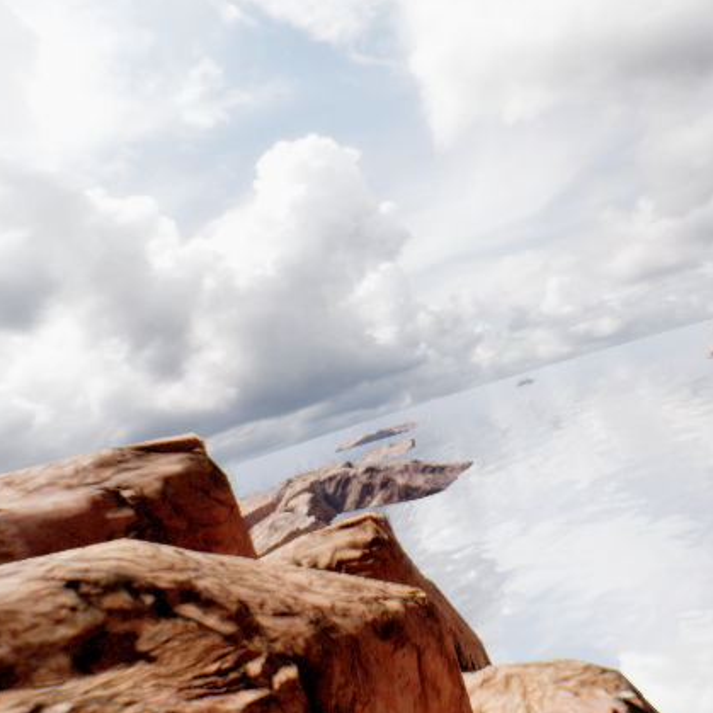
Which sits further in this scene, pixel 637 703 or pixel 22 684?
pixel 637 703

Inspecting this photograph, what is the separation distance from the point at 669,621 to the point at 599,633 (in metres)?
6.35

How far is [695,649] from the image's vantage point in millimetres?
44910

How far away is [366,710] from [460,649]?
23083mm

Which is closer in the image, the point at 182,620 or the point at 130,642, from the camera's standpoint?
the point at 130,642

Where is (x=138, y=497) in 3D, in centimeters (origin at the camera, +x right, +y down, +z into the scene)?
(-656, 421, 1852)

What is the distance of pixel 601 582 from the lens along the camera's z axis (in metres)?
61.4

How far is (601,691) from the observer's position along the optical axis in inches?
777

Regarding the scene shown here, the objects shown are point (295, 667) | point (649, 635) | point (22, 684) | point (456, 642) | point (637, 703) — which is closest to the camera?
point (22, 684)

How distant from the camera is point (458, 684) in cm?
1586

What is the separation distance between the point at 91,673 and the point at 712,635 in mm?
53037

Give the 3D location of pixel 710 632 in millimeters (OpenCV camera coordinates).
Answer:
(30354, 23120, 46151)

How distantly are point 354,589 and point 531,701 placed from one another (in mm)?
9199

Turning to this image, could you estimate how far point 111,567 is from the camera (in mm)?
11659

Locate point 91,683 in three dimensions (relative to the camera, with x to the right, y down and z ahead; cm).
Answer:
(-379, 471, 921)

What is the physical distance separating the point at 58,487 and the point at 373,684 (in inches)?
448

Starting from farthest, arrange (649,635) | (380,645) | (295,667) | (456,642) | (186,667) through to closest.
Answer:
(649,635)
(456,642)
(380,645)
(295,667)
(186,667)

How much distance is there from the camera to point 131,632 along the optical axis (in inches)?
407

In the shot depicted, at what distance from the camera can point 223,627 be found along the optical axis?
11272 mm

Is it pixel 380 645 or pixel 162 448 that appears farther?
pixel 162 448

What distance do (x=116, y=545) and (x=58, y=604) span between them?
3211 mm

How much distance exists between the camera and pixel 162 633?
1054 cm

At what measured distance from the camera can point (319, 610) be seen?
523 inches
